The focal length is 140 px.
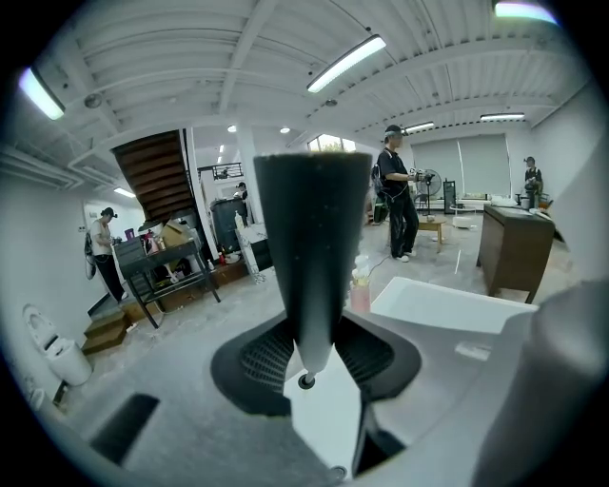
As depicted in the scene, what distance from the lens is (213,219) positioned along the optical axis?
2.193 m

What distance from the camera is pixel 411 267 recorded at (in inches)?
61.82

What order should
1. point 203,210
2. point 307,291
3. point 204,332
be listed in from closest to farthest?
point 307,291 < point 204,332 < point 203,210

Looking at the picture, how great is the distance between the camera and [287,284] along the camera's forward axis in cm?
6.5

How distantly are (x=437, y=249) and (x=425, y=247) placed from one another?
0.660ft

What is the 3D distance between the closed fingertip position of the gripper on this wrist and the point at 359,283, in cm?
26.9

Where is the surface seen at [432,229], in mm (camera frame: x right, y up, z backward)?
(1785, 165, -1687)

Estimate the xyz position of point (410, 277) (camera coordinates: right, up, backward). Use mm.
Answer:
(1163, -413, -1410)

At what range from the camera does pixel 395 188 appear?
156.5 cm

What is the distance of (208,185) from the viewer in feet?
9.206

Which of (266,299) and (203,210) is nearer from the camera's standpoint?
(266,299)

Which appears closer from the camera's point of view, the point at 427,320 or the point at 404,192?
the point at 427,320

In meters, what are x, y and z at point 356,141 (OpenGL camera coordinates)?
(1.498, 3.133, -3.839)

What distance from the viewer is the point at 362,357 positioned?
0.068m

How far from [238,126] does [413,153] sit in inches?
220.91

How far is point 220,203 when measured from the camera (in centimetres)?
209.3

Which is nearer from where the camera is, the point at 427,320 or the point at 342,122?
the point at 427,320

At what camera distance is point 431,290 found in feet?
1.546

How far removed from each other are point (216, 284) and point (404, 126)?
5.845 metres

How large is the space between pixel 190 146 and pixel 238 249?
2025mm

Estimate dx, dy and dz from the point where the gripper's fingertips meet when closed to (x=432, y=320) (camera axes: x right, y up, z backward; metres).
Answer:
(0.509, -0.277, -0.332)

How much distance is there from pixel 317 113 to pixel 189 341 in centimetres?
421.5

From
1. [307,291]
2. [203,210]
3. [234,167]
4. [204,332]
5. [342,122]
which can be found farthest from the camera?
[234,167]

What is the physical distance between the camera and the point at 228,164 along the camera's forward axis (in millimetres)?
6314

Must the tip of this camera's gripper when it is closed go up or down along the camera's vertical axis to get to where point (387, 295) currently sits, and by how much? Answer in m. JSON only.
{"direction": "down", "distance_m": 0.169}

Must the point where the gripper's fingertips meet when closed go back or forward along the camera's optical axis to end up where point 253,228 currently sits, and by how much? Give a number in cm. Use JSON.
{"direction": "forward", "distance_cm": 176.3}

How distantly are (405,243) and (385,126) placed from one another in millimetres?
3562
